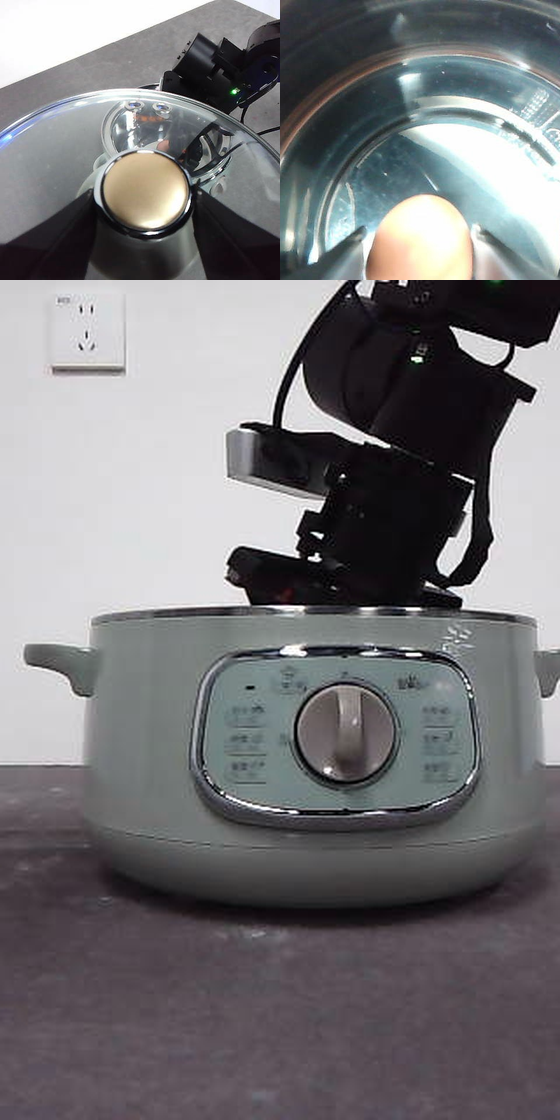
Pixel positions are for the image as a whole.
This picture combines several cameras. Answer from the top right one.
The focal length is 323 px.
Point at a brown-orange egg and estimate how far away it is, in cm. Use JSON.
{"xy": [419, 262], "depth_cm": 10.8}
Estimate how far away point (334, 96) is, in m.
0.166
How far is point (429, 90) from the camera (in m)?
0.179
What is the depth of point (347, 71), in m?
0.159
